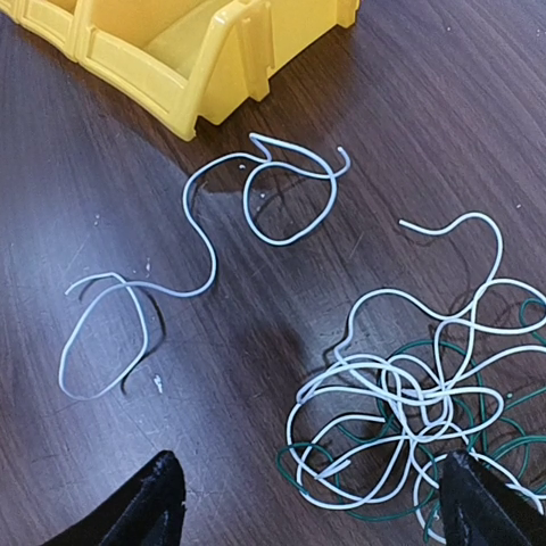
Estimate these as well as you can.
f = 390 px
Question: Compute the x-y correction (gripper frame, no approach) needed to point the gripper at the yellow bin at pixel (170, 42). Answer in cm. Positive means right and up.
Answer: (-9.8, 14.3)

Question: Report the distance the yellow bin at pixel (170, 42) lies ahead of the fingertips along the gripper's heading. Answer in cm.
Answer: 21.1

